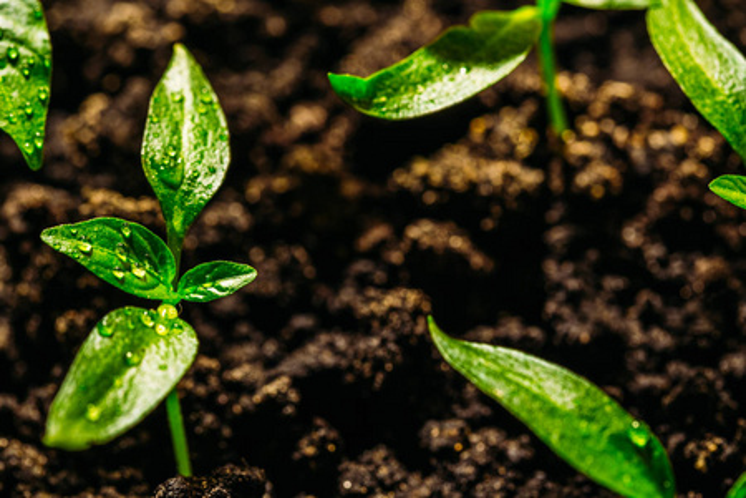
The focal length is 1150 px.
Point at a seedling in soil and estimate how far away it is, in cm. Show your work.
Pixel: (148, 271)
Edge pixels: (105, 440), (198, 65)
Span in the image = sqrt((198 - 105)**2 + (440 - 65)**2) = 386 px
Physical span ~ 5.0 cm
Distance = focal length * physical span / span in the image = 1150 * 5.0 / 386 = 14.9 cm
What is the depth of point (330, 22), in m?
0.22
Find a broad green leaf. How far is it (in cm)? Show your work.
Pixel: (445, 67)
Edge pixels: (353, 107), (541, 25)
Span in the image = sqrt((541 - 353)**2 + (107 - 25)**2) = 205 px
Physical span ~ 3.0 cm
Distance = focal length * physical span / span in the image = 1150 * 3.0 / 205 = 16.8 cm
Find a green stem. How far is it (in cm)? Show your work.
Pixel: (173, 395)
Edge pixels: (169, 226), (183, 475)
Span in the image = sqrt((183 - 169)**2 + (475 - 226)**2) = 249 px
Physical span ~ 3.4 cm
Distance = focal length * physical span / span in the image = 1150 * 3.4 / 249 = 15.7 cm
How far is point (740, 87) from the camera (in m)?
0.16
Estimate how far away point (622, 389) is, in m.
0.18
